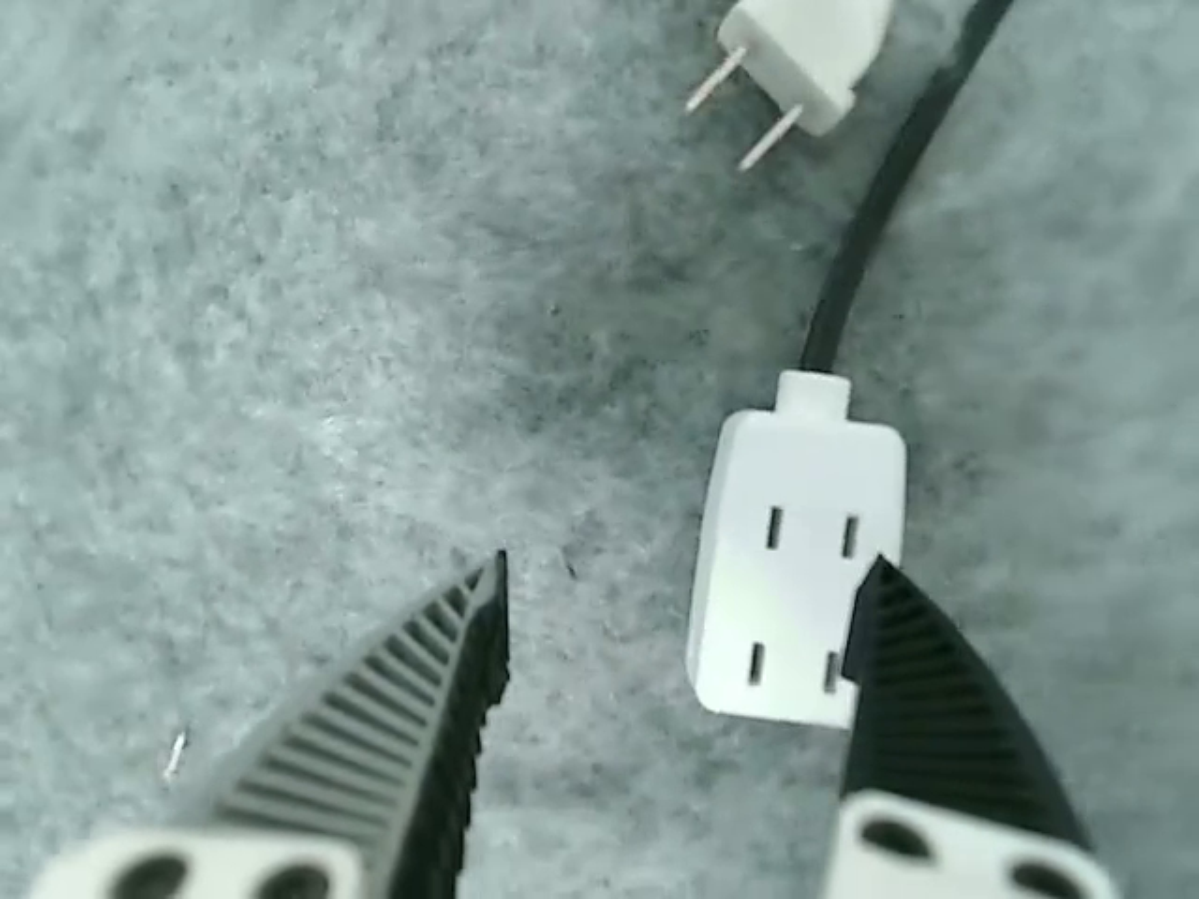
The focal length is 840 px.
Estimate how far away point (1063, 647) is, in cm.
15.2
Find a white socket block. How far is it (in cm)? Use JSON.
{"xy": [797, 564], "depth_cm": 13.2}
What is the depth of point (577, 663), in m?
0.16
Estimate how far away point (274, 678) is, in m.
0.16
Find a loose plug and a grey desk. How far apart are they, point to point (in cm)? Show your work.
Loose plug: at (797, 57), depth ~ 13.0 cm
Grey desk: at (283, 281), depth ~ 15.0 cm
Offset in the image plane ~ 9.1 cm
Depth offset = 15.0 - 13.0 = 2.0 cm
Distance = sqrt(offset in the image plane**2 + depth offset**2) = sqrt(9.1**2 + 2.0**2) = 9.3 cm
